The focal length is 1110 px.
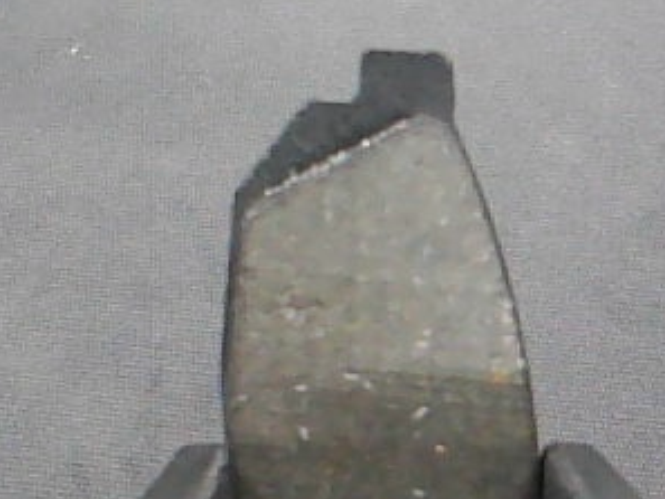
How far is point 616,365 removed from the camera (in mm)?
409

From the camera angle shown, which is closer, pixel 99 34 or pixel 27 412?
pixel 27 412

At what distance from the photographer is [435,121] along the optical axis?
0.118m

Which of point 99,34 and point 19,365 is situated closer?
point 19,365

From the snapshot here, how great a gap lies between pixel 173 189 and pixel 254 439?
0.391 meters

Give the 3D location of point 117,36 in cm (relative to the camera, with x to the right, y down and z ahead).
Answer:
(-11.0, -11.0, 57.9)

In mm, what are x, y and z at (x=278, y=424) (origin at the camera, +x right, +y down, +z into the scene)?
(-6, 19, 119)

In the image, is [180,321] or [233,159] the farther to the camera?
[233,159]

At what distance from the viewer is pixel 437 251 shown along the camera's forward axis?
0.117 metres

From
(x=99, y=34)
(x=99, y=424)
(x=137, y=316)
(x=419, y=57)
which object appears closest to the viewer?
(x=419, y=57)

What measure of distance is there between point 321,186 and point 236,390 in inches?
0.93

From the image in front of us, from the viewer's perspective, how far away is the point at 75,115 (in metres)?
0.543

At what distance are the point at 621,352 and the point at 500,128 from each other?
13.2 cm

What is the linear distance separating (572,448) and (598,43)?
441 mm

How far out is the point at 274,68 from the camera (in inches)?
21.51

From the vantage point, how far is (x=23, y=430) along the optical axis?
16.90 inches

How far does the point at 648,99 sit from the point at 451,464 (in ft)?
1.352

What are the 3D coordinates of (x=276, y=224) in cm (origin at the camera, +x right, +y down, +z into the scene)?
(-0.6, -0.3, 11.7)

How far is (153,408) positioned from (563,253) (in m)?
0.173

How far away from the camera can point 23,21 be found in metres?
0.597

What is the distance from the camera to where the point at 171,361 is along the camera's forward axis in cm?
44.0

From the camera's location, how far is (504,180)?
478 millimetres

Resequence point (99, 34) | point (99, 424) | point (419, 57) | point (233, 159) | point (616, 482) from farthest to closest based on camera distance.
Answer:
point (99, 34)
point (233, 159)
point (99, 424)
point (419, 57)
point (616, 482)
